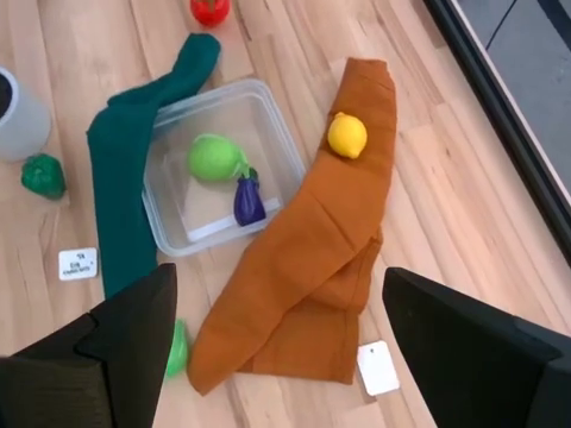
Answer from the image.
If you cut the photo vertically between the yellow lemon and the light green fruit at (218, 164), would the light green fruit at (218, 164) be on the right-hand piece?
no
If the wrist camera rolled 180 degrees about its lens axis, on which side of the yellow lemon would the light green fruit at (218, 164) appear, right or left?
right
